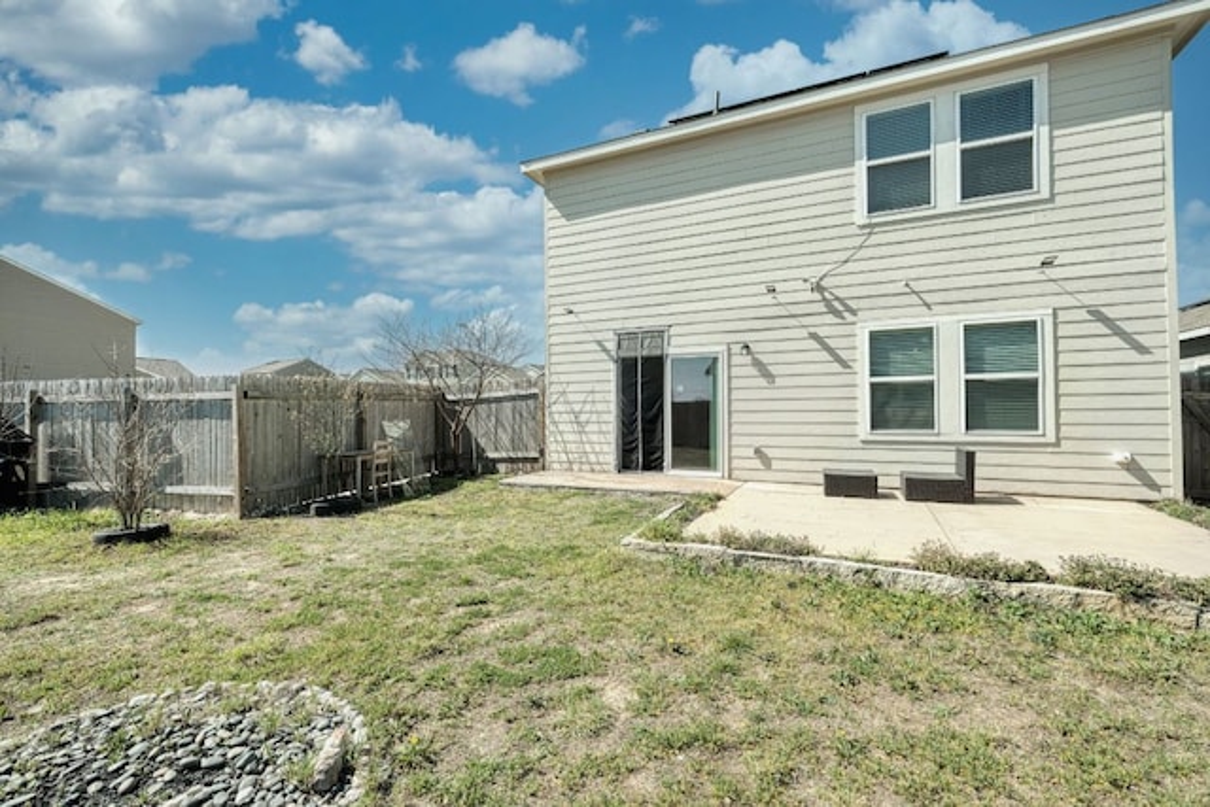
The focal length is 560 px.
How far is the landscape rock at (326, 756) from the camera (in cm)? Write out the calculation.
Edge pixels: (339, 727), (320, 793)
Actual size ≈ 26.2 cm
Apparent size = √((339 − 320)² + (793 − 727)²) = 69 px
Depth = focal length × actual size / apparent size = 560 × 26.2 / 69 = 212.6 cm
